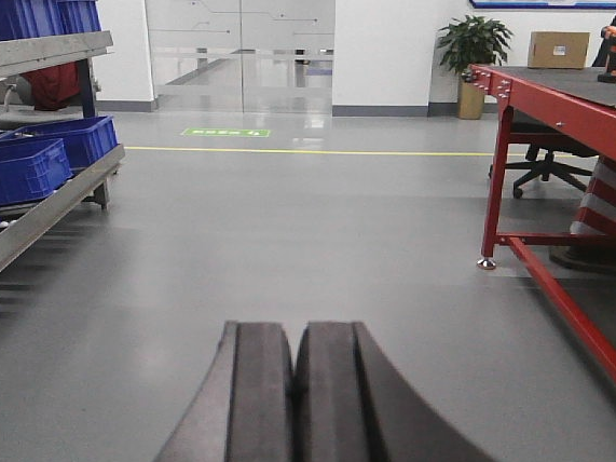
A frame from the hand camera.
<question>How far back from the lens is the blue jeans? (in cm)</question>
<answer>I don't see any blue jeans in this image.</answer>
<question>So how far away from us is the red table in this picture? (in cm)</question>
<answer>171 centimeters</answer>
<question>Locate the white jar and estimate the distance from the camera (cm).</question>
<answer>I can't tell, because I don't see any white jar.</answer>
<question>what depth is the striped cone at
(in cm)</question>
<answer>225 centimeters</answer>
